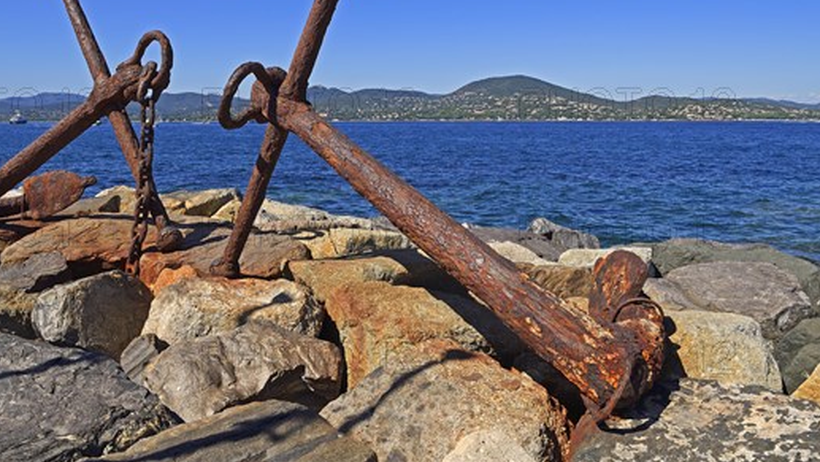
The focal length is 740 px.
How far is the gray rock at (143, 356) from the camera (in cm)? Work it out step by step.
Edges: (154, 334), (127, 377)
Real span ≈ 24.0 cm
Span in the image = √((154 - 127)² + (377 - 334)²) = 51 px
Distance = focal length × real span / span in the image = 740 × 24.0 / 51 = 348.2 cm
